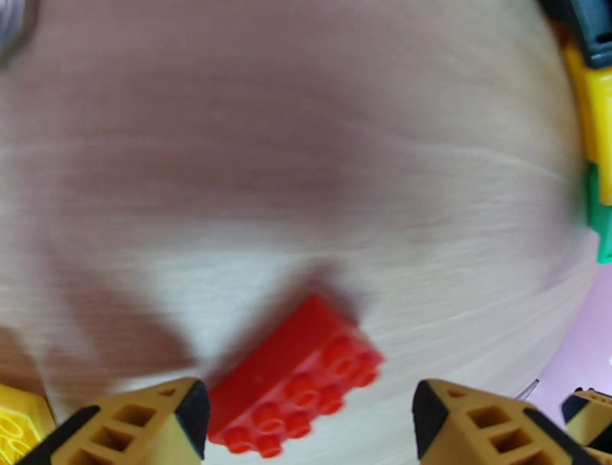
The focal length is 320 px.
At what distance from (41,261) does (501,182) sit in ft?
0.555

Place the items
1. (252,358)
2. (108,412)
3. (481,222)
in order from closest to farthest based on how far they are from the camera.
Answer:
1. (108,412)
2. (252,358)
3. (481,222)

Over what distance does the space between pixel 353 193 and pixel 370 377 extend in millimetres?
63

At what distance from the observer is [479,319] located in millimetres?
168

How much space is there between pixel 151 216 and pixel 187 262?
16 mm

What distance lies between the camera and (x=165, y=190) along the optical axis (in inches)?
2.76

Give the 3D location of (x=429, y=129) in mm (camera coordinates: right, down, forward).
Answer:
(38, -35, 92)

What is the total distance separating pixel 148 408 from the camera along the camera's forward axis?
0.067 meters

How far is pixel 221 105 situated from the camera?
0.067 meters

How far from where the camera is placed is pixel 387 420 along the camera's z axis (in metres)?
0.182

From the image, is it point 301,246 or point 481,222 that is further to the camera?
point 481,222

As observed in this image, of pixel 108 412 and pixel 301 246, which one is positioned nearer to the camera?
pixel 108 412

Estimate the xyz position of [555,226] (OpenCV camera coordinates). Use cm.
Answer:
(17.3, -0.9, 17.1)

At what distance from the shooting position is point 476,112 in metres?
0.097

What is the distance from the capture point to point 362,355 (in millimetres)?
98

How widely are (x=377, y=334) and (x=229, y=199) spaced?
0.279ft

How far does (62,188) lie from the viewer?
0.058m
